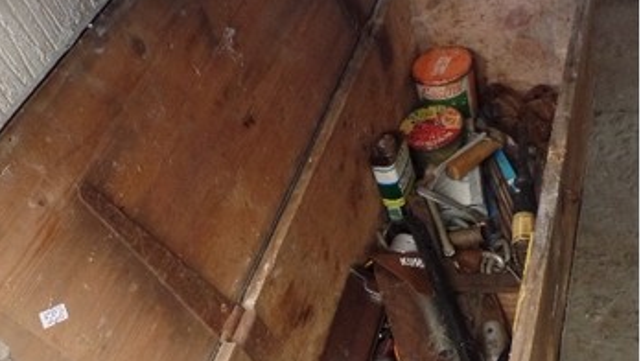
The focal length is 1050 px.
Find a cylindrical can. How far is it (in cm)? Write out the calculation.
Location: (393, 174)
Endpoints: (387, 131), (398, 220)
Size in pixels = sqrt((398 - 387)^2 + (220 - 131)^2) = 90 px
Actual size ≈ 10.7 cm
Depth = focal length * actual size / size in pixels = 1050 * 10.7 / 90 = 124.8 cm
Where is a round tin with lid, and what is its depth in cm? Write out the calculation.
Location: (446, 78)
Endpoints: (424, 52), (476, 113)
Size in pixels = sqrt((476 - 424)^2 + (113 - 52)^2) = 80 px
Actual size ≈ 10.2 cm
Depth = focal length * actual size / size in pixels = 1050 * 10.2 / 80 = 133.9 cm
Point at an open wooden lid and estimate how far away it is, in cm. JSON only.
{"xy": [170, 144], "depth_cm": 104.7}
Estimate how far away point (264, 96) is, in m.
1.157
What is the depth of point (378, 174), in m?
1.265
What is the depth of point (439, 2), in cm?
138.6
